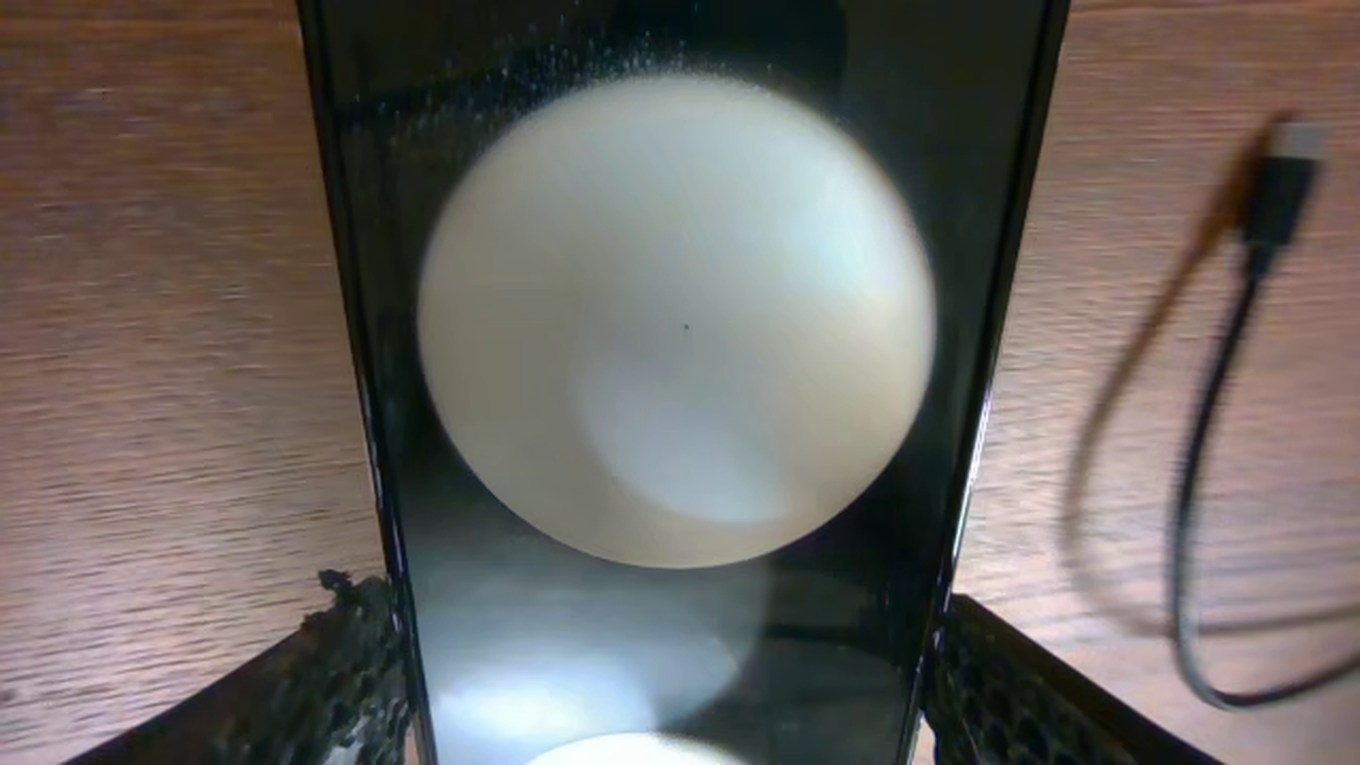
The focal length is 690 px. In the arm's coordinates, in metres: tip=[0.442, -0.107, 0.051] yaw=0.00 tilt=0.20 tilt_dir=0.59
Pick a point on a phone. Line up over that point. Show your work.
Phone: at (749, 659)
Going straight down, the gripper lands at: (674, 627)
Offset right in the image ≈ 0.010 m
Offset up in the image ≈ -0.003 m
Image right, in the arm's axes = (cos(yaw), sin(yaw)) = (cos(0.00), sin(0.00)) = (1.000, 0.000)
Image up, in the arm's axes = (-sin(yaw), cos(yaw)) = (0.000, 1.000)
Move = offset right × image right + offset up × image up = 0.010 × (1.000, 0.000) + (-0.003) × (0.000, 1.000) = (0.010, -0.003) m
Goal = tip + move = (0.442, -0.107) + (0.010, -0.003) = (0.452, -0.110) m
Length of the move = √(0.010² + (-0.003)²) = 0.010 m
Lined up before the move (within 0.02 m)? 0.010 < 0.02, so yes
